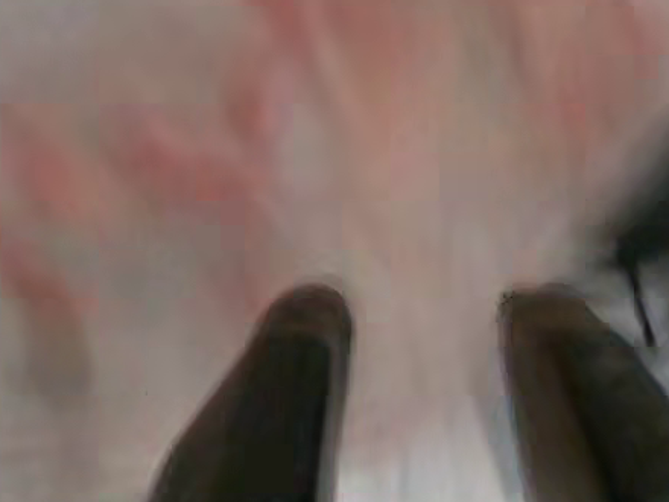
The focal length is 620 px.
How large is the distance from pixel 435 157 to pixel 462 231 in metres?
0.07

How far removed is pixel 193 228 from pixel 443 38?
106 millimetres

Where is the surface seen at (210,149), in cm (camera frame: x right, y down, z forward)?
(-3.6, -3.0, 18.8)

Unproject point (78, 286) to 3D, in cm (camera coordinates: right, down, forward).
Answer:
(-9.3, 1.3, 23.4)

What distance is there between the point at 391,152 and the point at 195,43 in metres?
0.08

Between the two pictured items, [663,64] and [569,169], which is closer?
[663,64]

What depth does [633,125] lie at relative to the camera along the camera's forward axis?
0.786ft

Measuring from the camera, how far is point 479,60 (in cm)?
18.4

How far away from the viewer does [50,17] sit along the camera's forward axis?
13.9 cm

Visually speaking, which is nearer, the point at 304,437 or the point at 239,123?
the point at 304,437

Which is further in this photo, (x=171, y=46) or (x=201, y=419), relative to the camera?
(x=171, y=46)

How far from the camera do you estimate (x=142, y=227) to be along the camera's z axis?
0.694 ft

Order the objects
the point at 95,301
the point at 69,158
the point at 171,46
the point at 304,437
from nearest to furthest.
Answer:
the point at 304,437
the point at 171,46
the point at 69,158
the point at 95,301

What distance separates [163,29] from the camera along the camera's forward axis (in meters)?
0.15

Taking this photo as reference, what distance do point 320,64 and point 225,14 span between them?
30 millimetres

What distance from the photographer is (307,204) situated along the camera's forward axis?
225 mm

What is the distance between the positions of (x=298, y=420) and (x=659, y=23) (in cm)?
19.0

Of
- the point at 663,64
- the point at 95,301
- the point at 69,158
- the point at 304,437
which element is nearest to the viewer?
the point at 304,437

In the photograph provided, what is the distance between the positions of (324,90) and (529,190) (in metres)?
0.12

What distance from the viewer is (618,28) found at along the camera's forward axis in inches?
7.41

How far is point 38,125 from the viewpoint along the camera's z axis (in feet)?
0.54

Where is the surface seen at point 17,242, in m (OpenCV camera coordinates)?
(-0.099, -0.003, 0.203)

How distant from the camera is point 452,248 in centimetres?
29.1
